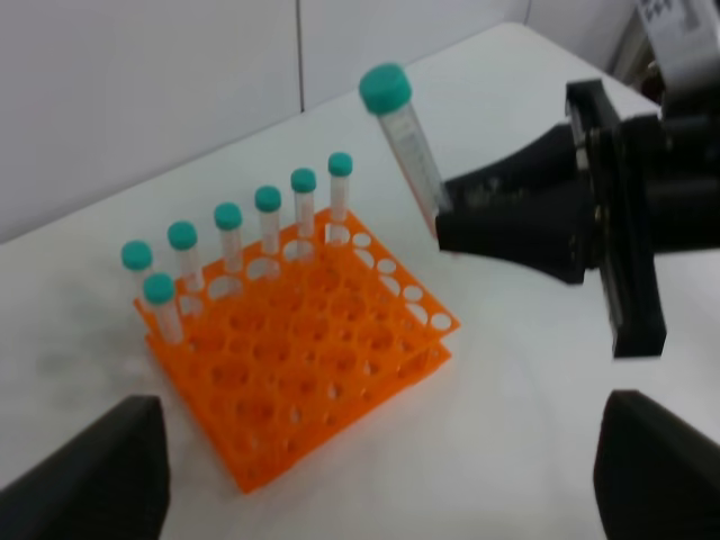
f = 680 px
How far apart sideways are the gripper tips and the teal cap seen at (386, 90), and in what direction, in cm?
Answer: 0.6 cm right
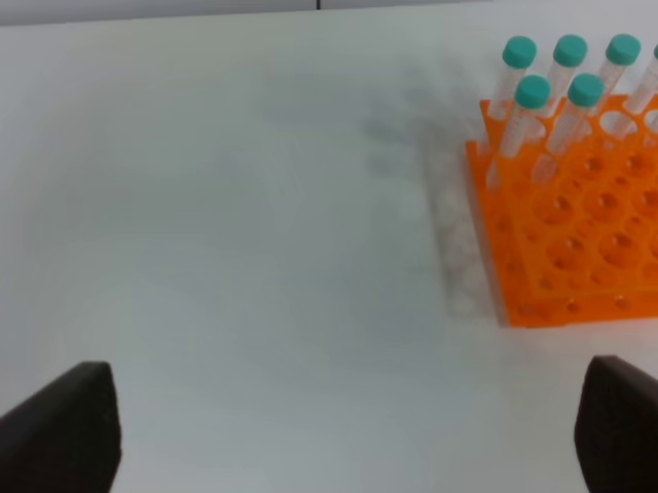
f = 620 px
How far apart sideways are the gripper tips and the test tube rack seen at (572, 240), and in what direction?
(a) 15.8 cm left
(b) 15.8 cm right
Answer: b
